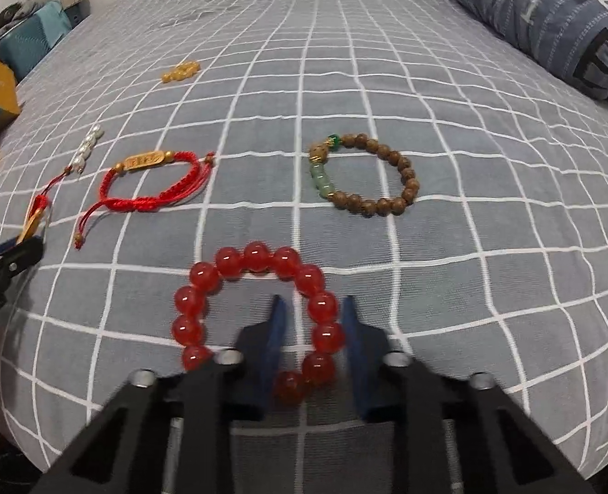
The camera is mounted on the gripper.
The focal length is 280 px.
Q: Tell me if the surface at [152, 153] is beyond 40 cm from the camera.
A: No
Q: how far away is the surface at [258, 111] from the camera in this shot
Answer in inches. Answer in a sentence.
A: Seen from the camera, the surface at [258, 111] lies at a depth of 7.2 in.
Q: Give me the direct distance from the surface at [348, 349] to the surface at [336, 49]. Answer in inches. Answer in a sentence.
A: Between the surface at [348, 349] and the surface at [336, 49], the distance is 11.5 in.
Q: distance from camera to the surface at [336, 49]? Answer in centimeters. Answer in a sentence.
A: Along the camera's viewing axis, the surface at [336, 49] is 24.8 cm out.
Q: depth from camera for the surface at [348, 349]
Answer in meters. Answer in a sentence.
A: Seen from the camera, the surface at [348, 349] lies at a depth of 0.094 m.
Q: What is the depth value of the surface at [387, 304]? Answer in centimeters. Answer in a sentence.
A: The range from the camera to the surface at [387, 304] is 11.7 cm.
